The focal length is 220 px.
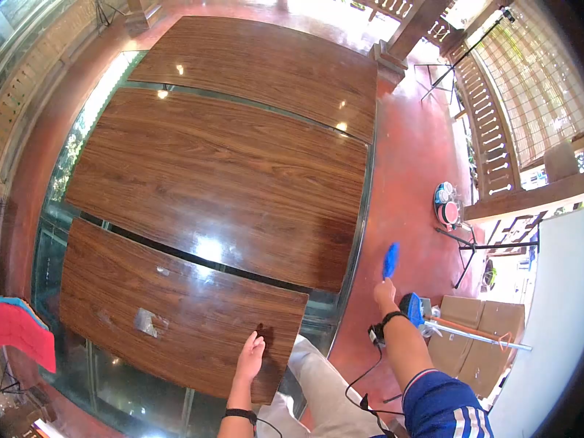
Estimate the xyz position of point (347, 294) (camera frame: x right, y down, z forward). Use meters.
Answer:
(0.312, 0.415, 1.169)

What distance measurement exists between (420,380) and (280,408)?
77.6 centimetres

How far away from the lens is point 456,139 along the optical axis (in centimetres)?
145.1

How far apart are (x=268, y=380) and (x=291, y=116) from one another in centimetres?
99.5

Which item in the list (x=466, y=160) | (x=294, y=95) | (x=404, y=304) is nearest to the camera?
(x=294, y=95)

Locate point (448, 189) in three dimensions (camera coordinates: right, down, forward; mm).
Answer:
(1094, -196, 1264)

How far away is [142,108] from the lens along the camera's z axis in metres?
0.672

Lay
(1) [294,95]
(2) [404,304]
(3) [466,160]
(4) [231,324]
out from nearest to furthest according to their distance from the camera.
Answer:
1. (4) [231,324]
2. (1) [294,95]
3. (2) [404,304]
4. (3) [466,160]

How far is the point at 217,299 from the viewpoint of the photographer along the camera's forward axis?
66.4 centimetres

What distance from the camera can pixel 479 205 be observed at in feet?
3.939

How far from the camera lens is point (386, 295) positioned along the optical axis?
1.940ft

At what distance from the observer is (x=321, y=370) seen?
1.949 feet

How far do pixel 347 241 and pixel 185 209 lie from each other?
0.569 meters

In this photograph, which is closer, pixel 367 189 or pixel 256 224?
pixel 256 224

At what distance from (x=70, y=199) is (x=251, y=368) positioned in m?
0.946

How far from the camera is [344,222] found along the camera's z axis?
787mm

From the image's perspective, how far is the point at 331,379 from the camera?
54.5cm

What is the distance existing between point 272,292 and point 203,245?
10.61 inches

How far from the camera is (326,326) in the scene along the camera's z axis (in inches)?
43.88

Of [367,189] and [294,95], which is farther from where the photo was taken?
[367,189]

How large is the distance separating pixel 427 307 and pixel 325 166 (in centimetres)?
111.8

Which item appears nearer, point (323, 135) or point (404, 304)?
point (323, 135)

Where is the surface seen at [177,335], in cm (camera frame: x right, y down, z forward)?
(-36.9, 39.2, 60.2)
